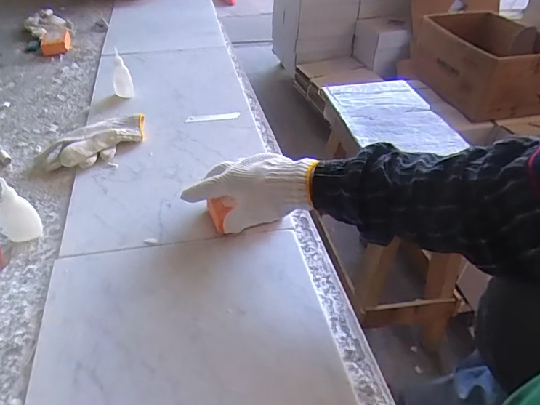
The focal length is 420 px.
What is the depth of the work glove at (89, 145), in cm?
67.7
